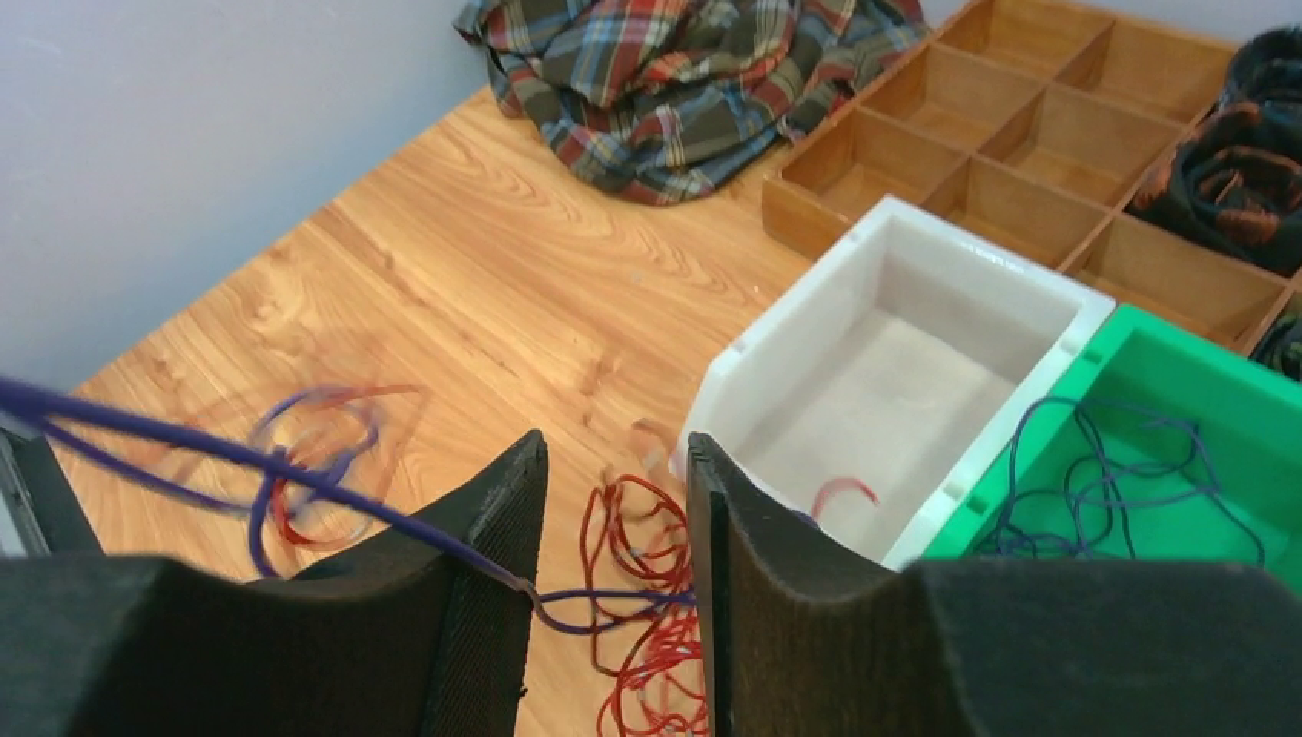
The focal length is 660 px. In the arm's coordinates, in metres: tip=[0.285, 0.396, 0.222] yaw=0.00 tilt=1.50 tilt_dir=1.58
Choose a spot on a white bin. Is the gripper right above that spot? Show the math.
White bin: at (879, 380)
Spot straight below the gripper: (706, 658)
Offset right in the picture ~ 0.108 m
Offset up in the picture ~ 0.144 m
Picture right, in the arm's axes = (cos(yaw), sin(yaw)) = (cos(0.00), sin(0.00)) = (1.000, 0.000)
Picture up, in the arm's axes = (-sin(yaw), cos(yaw)) = (0.000, 1.000)
Move = offset right * picture right + offset up * picture up = 0.108 * (1.000, 0.000) + 0.144 * (0.000, 1.000) = (0.108, 0.144) m
Target = tip + move = (0.285, 0.396) + (0.108, 0.144) = (0.393, 0.540) m
Distance to move = sqrt(0.108**2 + 0.144**2) = 0.180 m
Lined up (within 0.02 m)? 0.180 >= 0.02, so no
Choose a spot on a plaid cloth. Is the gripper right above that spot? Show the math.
Plaid cloth: at (1218, 192)
Spot straight below the gripper: (706, 658)
Offset right in the picture ~ 0.295 m
Offset up in the picture ~ 0.213 m
Picture right, in the arm's axes = (cos(yaw), sin(yaw)) = (cos(0.00), sin(0.00)) = (1.000, 0.000)
Picture up, in the arm's axes = (-sin(yaw), cos(yaw)) = (0.000, 1.000)
Move = offset right * picture right + offset up * picture up = 0.295 * (1.000, 0.000) + 0.213 * (0.000, 1.000) = (0.295, 0.213) m
Target = tip + move = (0.285, 0.396) + (0.295, 0.213) = (0.580, 0.609) m
Distance to move = sqrt(0.295**2 + 0.213**2) = 0.364 m
Lined up (within 0.02 m)? 0.364 >= 0.02, so no
